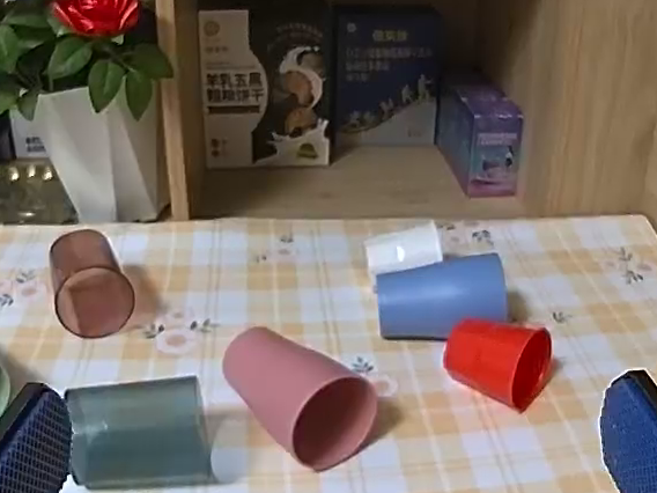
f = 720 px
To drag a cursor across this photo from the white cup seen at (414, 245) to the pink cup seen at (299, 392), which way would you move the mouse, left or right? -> Left
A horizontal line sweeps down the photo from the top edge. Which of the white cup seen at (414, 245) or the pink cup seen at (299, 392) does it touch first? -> The white cup
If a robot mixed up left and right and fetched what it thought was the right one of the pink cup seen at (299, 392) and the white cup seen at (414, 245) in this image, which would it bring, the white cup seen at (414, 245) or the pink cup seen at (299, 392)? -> The pink cup
